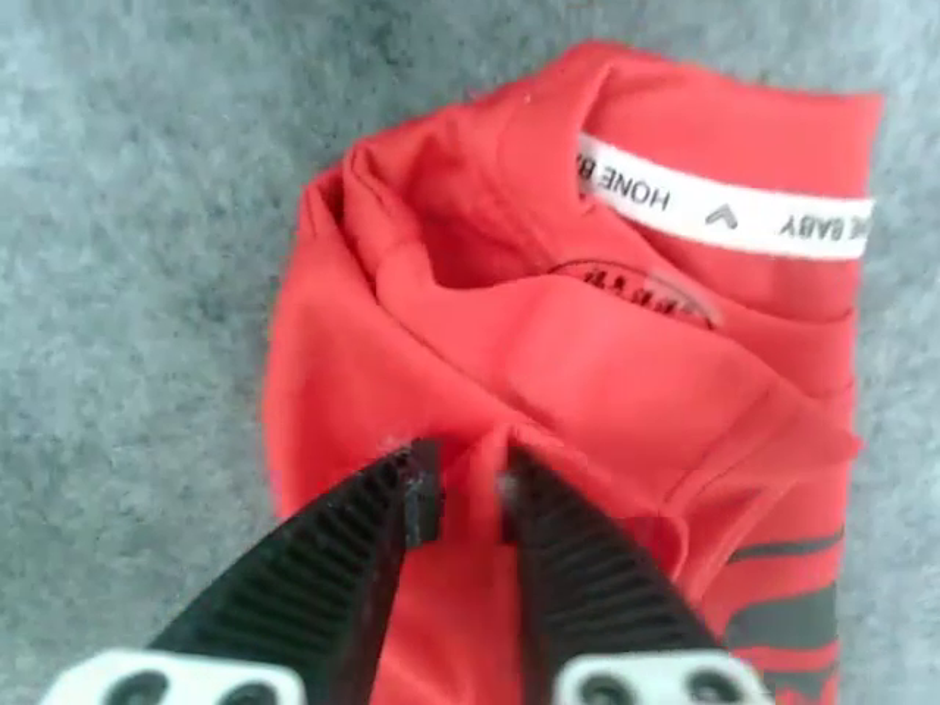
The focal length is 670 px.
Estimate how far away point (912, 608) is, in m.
0.19
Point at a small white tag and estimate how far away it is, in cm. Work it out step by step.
Location: (742, 219)
Endpoints: (578, 174), (866, 239)
Size in pixels = √((866 - 578)² + (239 - 174)²) = 295 px
Real size ≈ 6.0 cm
Distance from the camera = focal length · real size / size in pixels = 670 · 6.0 / 295 = 13.6 cm
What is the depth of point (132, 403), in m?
0.16
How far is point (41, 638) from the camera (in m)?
0.18
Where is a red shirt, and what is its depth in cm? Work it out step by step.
Location: (644, 323)
Endpoints: (270, 360), (852, 396)
Size in pixels = √((852 - 270)² + (396 - 360)²) = 583 px
Real size ≈ 12.4 cm
Distance from the camera = focal length · real size / size in pixels = 670 · 12.4 / 583 = 14.3 cm
